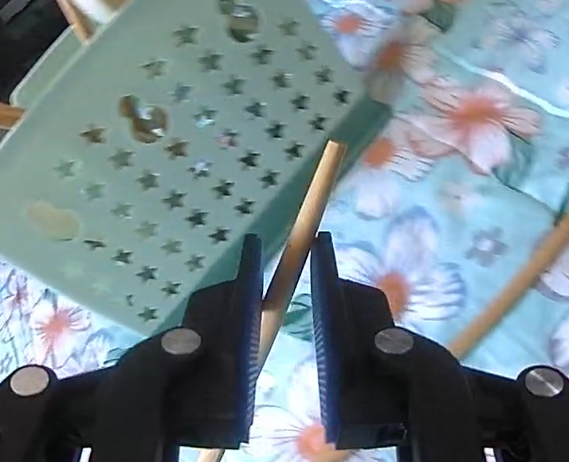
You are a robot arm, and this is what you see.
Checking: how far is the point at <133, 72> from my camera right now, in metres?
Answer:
0.176
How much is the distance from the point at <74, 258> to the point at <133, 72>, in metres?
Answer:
0.085
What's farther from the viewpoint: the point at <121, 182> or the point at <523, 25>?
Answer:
point at <523, 25>
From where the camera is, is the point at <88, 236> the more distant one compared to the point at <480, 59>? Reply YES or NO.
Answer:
NO.
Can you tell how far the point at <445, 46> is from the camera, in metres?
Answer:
0.250
